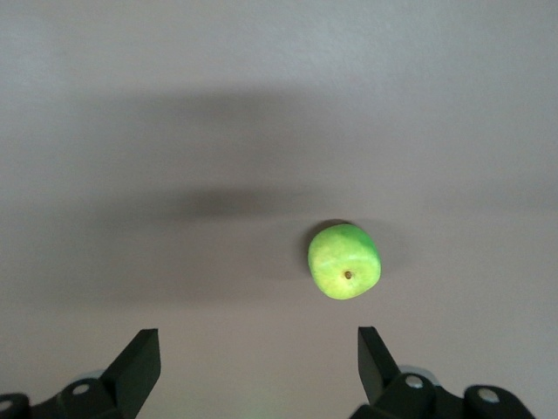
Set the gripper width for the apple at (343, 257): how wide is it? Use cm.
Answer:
7.3 centimeters
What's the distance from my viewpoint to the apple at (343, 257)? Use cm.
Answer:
35.2 centimeters
